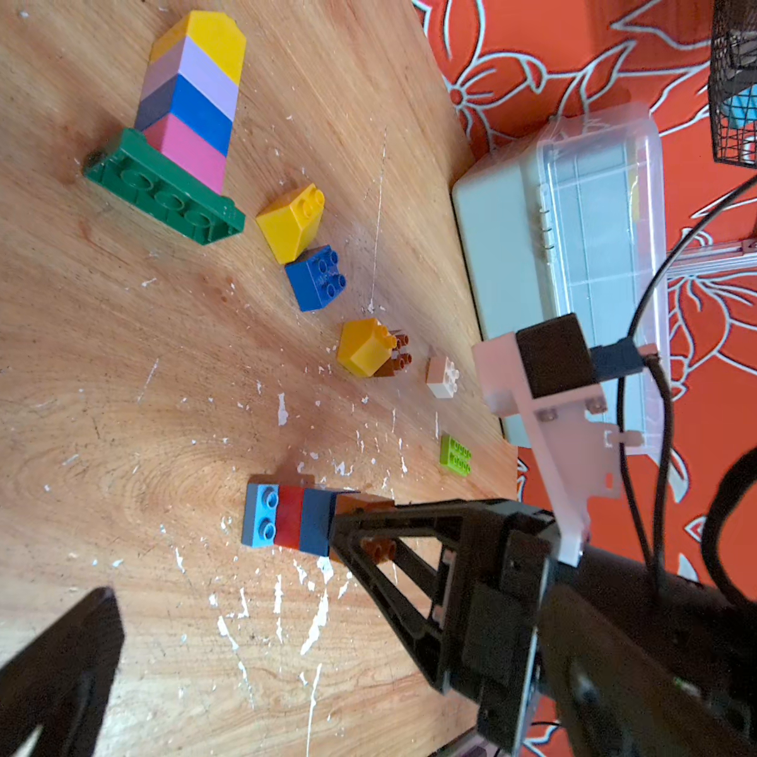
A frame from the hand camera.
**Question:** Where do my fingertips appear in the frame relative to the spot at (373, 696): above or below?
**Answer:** Above

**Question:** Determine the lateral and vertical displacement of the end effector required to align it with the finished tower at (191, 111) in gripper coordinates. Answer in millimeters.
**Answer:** Left by 60 mm, up by 98 mm

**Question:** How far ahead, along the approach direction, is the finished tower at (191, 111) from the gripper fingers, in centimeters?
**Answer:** 15.7 cm

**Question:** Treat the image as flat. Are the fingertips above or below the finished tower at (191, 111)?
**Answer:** Below

